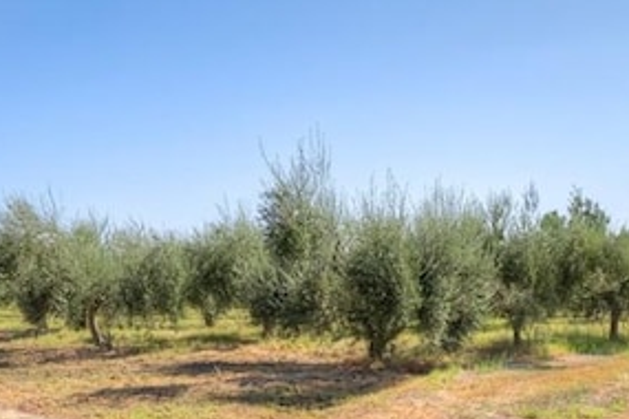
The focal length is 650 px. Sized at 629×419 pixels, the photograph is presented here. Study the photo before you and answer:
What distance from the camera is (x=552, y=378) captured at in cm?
1659

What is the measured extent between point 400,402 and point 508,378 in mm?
4502

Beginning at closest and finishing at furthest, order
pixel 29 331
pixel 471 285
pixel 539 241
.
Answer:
1. pixel 471 285
2. pixel 539 241
3. pixel 29 331

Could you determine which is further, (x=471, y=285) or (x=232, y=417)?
(x=471, y=285)

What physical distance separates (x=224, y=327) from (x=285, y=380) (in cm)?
1579

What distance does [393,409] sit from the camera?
518 inches

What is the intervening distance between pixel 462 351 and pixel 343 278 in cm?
561

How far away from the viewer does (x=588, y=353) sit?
23.0 metres

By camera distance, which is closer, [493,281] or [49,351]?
[493,281]

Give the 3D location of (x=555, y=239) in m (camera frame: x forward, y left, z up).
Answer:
(23.83, -8.87, -1.17)

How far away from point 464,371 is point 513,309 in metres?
5.11

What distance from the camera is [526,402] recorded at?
13.3 metres

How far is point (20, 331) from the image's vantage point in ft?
105

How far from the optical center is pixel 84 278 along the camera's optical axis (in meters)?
23.2

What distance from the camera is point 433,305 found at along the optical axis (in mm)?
17474

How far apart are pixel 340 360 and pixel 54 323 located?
1938cm

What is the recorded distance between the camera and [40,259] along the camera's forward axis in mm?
25374

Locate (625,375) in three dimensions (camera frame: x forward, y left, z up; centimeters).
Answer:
(1635, -814, -436)

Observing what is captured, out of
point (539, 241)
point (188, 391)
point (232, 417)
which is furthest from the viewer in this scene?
point (539, 241)

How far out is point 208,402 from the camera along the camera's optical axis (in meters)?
13.7

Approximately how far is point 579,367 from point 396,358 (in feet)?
17.8

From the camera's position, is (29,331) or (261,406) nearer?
(261,406)

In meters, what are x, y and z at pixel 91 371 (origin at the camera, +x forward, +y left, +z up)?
(18.81, 6.48, -4.78)
